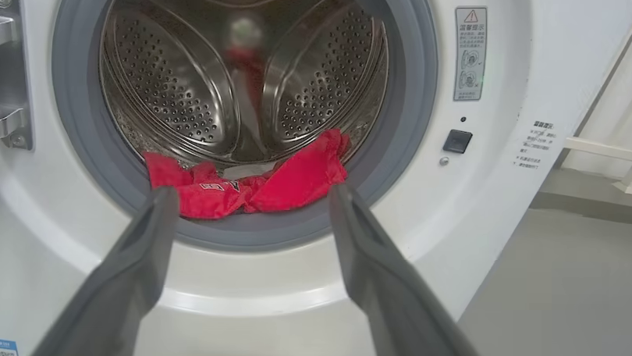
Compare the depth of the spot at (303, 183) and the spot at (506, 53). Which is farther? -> The spot at (303, 183) is the farther one.
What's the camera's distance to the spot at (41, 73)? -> Roughly 265 mm from the viewpoint.
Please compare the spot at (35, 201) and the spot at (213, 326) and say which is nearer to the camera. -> It looks like the spot at (35, 201) is nearer.
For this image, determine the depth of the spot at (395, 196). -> It's roughly 395 mm from the lens.
